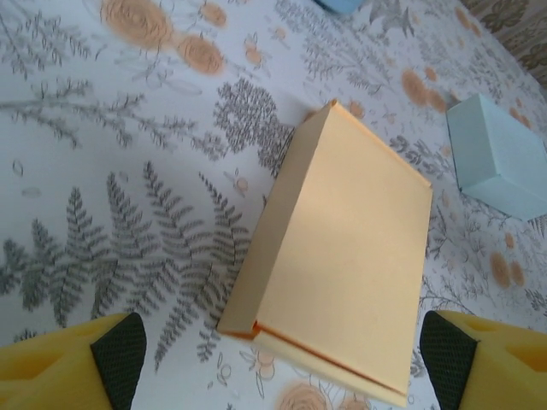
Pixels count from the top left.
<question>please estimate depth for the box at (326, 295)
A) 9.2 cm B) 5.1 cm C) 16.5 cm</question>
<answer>C</answer>
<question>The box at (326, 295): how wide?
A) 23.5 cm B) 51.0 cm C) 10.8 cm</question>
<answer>C</answer>
